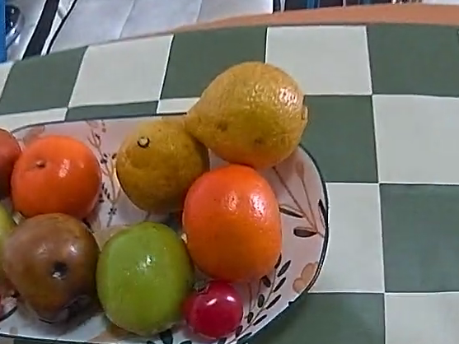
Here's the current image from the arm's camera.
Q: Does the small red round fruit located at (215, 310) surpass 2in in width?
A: No
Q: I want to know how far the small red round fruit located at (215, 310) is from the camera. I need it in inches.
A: 10.2
